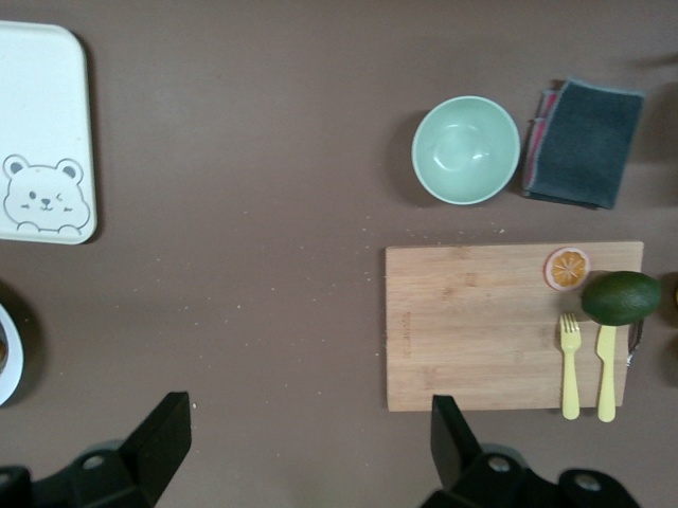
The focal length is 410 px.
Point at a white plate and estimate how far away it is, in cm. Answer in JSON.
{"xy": [46, 140], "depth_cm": 52.1}
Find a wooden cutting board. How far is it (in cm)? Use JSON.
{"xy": [474, 311], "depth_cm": 54.2}
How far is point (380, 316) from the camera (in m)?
0.563
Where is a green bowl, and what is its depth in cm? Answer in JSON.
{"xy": [467, 142], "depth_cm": 49.1}
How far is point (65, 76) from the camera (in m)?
0.501
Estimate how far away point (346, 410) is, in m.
0.598
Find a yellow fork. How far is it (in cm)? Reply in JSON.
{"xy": [570, 338], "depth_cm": 53.5}
